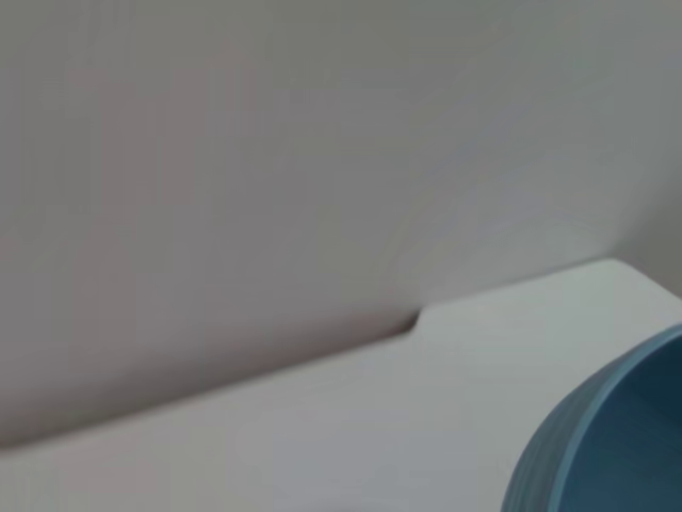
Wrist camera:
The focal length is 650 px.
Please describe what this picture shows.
A blue, round-rimmed container is partly visible at the lower right on a white surface, with a plain greyish wall behind it.
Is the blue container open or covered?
The blue container is open.
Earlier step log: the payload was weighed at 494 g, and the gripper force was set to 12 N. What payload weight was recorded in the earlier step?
494 g
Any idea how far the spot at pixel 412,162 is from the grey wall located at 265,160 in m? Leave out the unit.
0.112
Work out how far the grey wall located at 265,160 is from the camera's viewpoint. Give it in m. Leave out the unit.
0.354
